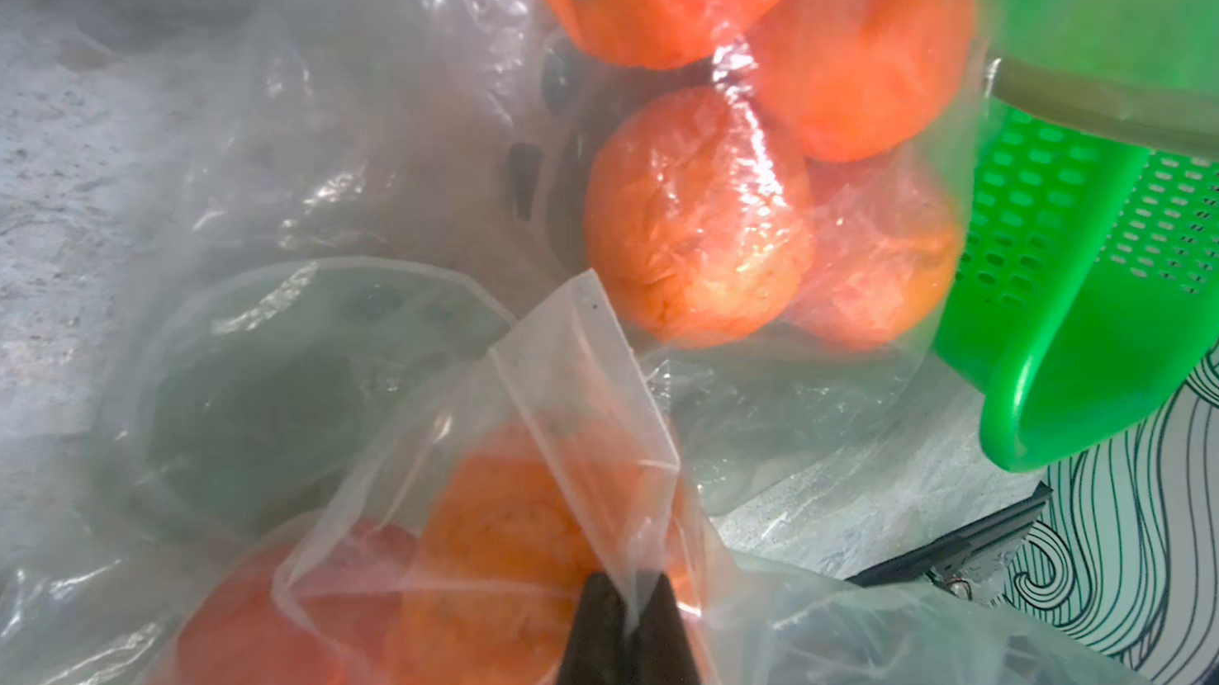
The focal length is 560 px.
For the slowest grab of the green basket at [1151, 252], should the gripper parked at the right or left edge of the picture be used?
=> left
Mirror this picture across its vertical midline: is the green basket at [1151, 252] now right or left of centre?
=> left
